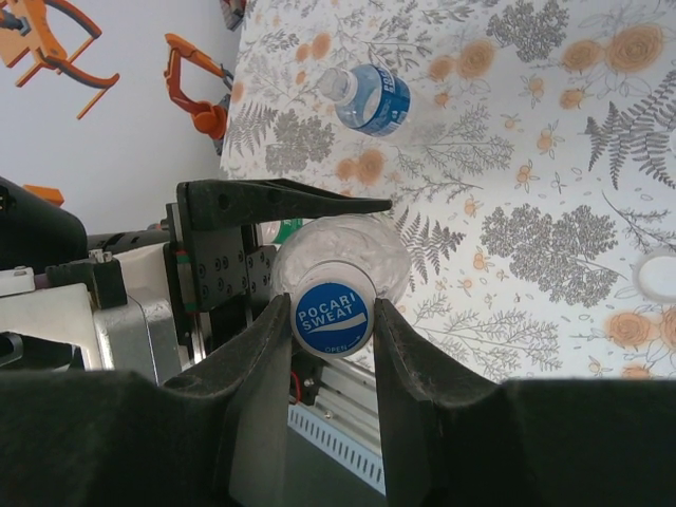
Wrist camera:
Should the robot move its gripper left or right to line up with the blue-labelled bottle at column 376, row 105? Right
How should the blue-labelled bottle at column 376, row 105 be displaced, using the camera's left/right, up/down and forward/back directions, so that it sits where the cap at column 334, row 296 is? Left: 3.6 centimetres, then down: 15.4 centimetres, then back: 25.9 centimetres
